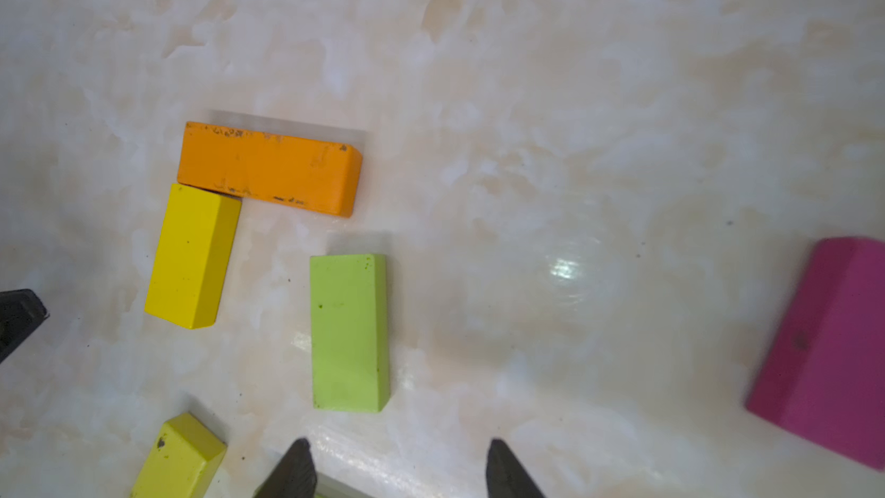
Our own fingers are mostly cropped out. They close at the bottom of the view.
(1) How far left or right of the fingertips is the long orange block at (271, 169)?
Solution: From here, 6.0 centimetres left.
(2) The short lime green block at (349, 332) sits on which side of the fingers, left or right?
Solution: Pretty sure it's left.
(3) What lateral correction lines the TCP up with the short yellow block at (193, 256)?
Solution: I'd say 9.9 centimetres left.
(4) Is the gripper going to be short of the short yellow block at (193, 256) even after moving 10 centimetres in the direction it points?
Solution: no
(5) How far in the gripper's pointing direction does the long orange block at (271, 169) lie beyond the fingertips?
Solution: It's 9.4 centimetres.
